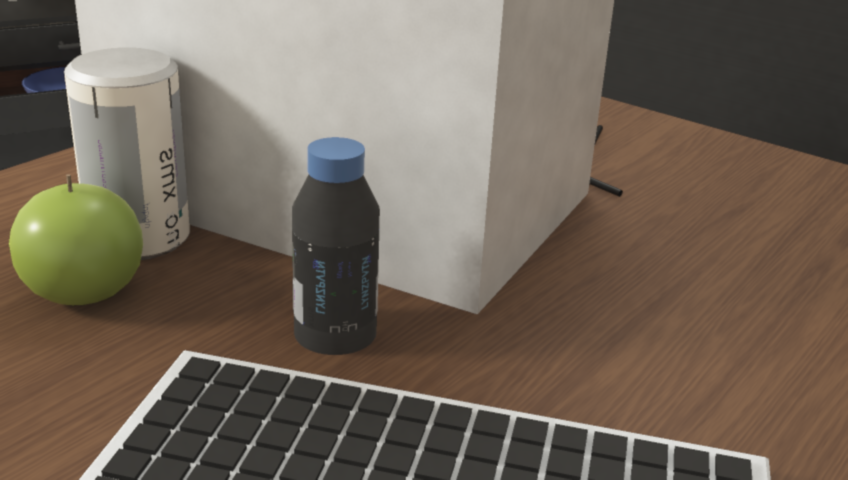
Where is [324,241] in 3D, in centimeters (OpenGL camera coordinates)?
(-5.2, -0.1, -52.1)

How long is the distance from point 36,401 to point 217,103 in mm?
218

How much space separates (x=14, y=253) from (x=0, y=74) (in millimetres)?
1769

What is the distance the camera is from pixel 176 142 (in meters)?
0.620

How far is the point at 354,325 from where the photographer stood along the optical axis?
1.801 feet

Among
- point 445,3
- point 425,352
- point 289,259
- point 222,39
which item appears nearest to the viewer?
point 445,3

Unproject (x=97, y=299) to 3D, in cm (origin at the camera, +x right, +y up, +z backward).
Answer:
(-18.8, -3.4, -57.4)

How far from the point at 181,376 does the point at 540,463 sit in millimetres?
186

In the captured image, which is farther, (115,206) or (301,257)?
(115,206)

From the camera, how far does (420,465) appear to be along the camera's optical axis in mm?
452

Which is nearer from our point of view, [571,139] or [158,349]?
[158,349]

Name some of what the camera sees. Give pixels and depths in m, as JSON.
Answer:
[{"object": "bottle", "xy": [335, 251], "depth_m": 0.523}]

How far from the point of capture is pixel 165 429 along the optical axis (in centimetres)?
46.6

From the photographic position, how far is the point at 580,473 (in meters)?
0.452

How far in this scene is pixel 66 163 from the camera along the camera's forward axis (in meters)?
0.762

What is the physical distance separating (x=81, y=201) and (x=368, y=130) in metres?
0.167

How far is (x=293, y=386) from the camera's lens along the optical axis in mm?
500

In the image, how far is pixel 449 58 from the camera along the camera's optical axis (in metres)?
0.537
